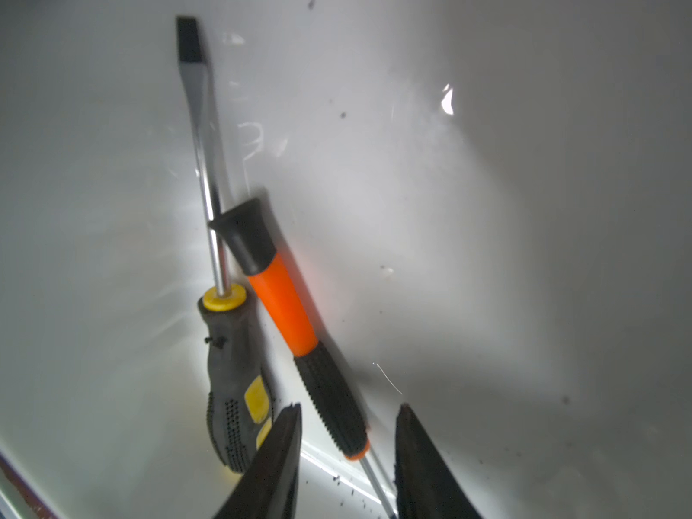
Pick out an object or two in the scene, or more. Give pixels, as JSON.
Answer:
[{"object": "grey-and-yellow flat-head", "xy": [228, 360]}]

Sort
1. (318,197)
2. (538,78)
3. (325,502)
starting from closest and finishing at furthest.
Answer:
(538,78), (318,197), (325,502)

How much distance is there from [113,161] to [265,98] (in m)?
0.047

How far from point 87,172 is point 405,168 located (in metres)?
0.087

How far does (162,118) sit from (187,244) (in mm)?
39

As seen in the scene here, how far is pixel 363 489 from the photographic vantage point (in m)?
0.148

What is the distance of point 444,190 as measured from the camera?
79 mm

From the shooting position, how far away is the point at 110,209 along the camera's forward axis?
86mm

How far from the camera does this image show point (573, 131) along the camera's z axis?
0.220 feet

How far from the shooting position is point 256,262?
0.093m

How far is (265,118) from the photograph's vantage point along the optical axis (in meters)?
0.081

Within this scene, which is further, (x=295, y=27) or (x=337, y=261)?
(x=337, y=261)

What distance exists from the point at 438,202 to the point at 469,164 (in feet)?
0.038

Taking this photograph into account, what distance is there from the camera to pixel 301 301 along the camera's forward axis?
0.108 metres

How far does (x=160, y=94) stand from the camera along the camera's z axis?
0.266 feet

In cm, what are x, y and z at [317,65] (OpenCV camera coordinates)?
(-0.7, -4.5, 7.3)

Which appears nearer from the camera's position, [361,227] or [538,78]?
[538,78]

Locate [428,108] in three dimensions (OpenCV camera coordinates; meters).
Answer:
(0.021, -0.035, 0.072)
